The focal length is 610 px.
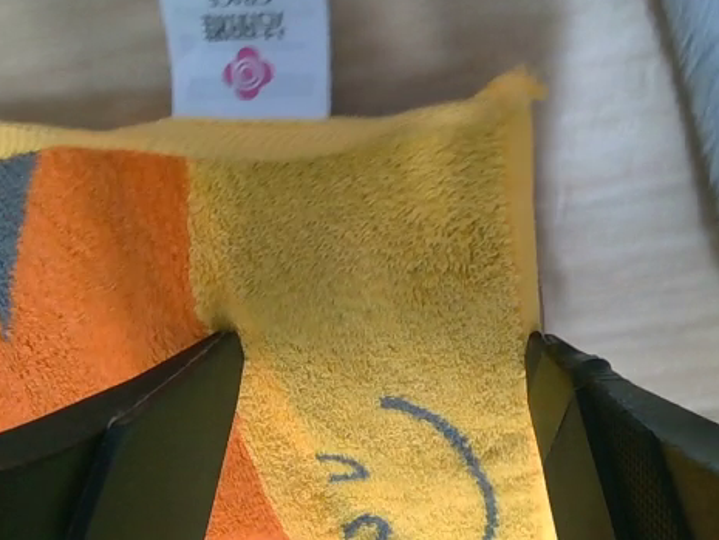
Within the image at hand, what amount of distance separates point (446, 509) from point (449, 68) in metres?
0.12

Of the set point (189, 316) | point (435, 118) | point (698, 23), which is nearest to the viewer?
point (698, 23)

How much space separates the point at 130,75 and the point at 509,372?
10.5 centimetres

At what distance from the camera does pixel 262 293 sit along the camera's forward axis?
0.14 meters

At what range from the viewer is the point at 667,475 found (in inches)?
2.87

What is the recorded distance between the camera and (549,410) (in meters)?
0.13

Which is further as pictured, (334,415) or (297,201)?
(334,415)

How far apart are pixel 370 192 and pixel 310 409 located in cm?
6.0

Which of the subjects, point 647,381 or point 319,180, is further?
point 647,381

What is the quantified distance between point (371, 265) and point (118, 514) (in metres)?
0.07

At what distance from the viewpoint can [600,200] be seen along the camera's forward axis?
0.13 m

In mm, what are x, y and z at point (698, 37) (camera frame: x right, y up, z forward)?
(59, 40, 101)

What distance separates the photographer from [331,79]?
117 millimetres

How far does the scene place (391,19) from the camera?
0.11 m

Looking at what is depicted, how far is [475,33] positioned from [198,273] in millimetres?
79

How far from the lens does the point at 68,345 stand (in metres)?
0.15

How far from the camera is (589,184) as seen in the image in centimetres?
12.6

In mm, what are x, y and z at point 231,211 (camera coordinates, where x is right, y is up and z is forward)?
(-28, 13, 134)

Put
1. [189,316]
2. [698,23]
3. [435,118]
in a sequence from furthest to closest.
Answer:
[189,316] > [435,118] > [698,23]

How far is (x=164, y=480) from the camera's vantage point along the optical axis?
10.3 cm

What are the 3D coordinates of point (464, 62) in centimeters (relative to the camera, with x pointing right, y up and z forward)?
(2.0, 3.9, 11.4)

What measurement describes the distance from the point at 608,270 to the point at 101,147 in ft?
0.37

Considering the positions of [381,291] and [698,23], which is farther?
[381,291]
